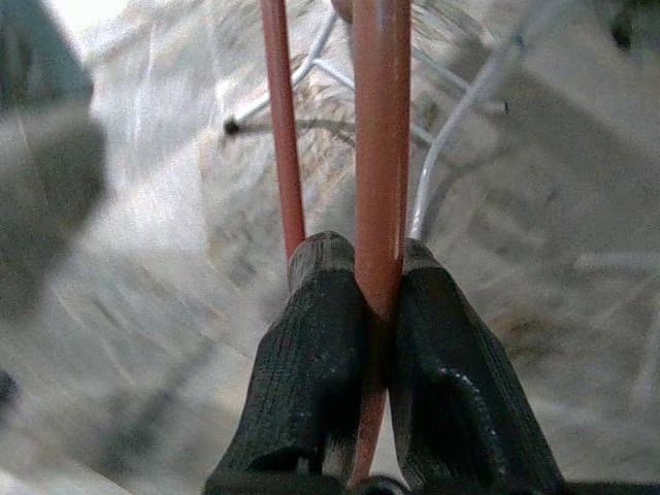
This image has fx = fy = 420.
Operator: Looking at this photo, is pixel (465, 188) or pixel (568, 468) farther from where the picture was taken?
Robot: Pixel (465, 188).
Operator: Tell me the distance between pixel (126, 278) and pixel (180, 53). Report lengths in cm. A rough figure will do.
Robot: 54 cm.
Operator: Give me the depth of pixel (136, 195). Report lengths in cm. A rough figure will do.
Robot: 82 cm.
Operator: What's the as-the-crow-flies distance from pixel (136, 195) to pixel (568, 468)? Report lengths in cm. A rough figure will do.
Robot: 101 cm.
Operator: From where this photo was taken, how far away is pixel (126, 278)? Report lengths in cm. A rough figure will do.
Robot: 76 cm.
